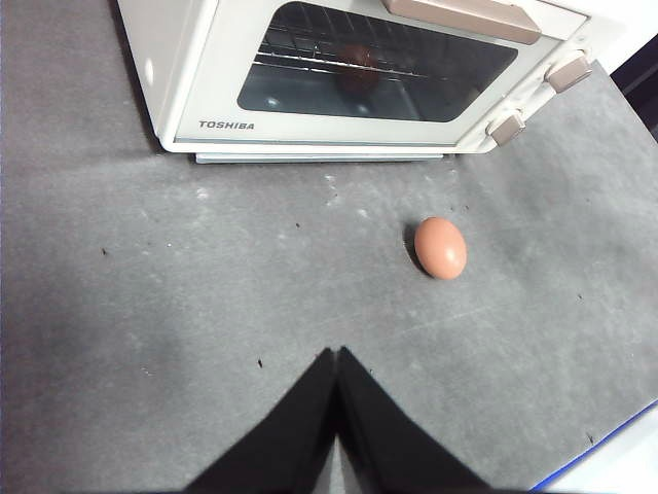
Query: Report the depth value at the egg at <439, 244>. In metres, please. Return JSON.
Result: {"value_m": 0.419}
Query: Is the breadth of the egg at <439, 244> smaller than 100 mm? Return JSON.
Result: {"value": true}
